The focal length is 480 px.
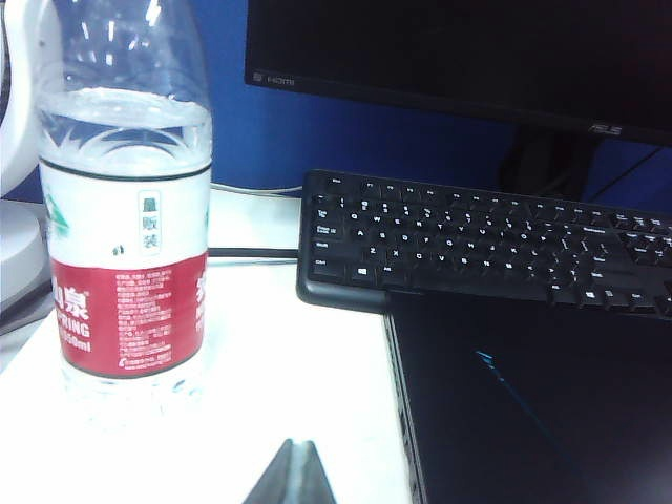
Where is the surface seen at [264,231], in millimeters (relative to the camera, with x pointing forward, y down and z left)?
(459, -21, 78)

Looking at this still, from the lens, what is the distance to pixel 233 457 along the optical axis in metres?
0.222

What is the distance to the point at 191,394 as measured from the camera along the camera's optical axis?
0.777 ft

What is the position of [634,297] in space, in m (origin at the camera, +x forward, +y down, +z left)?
(0.389, 0.036, -0.235)

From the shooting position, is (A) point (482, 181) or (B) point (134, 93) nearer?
(B) point (134, 93)

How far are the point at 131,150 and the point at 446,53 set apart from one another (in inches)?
11.28

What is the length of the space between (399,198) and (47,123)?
29.8 centimetres

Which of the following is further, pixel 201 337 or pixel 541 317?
pixel 541 317

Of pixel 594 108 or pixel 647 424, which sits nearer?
pixel 647 424

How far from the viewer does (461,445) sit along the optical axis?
0.230 metres

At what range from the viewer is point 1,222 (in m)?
0.363

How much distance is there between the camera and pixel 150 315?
199 mm

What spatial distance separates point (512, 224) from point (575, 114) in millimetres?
105

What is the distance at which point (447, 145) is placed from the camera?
21.31 inches

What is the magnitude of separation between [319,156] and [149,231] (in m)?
0.378

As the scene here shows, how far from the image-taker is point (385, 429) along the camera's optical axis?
25.0 cm

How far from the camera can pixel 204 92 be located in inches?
7.39

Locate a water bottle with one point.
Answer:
[126, 210]
